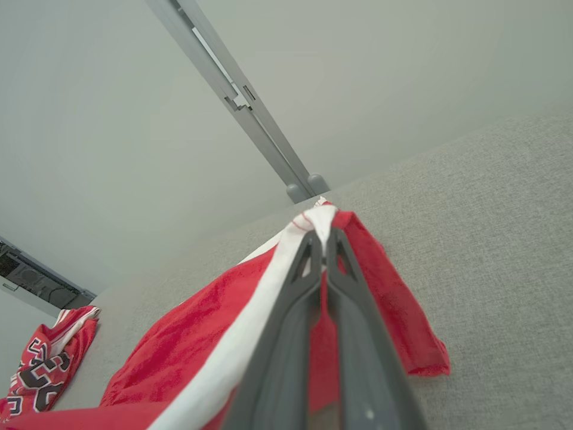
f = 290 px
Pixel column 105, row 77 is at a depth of 668 millimetres.
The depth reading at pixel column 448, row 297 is 209 millimetres.
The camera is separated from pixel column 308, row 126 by 675 millimetres.
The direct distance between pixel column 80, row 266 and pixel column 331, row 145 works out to 1029 millimetres.
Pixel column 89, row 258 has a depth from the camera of 1095 millimetres.
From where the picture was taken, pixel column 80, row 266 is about 1135 millimetres away.
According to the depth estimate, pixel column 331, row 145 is 696 millimetres from the camera.
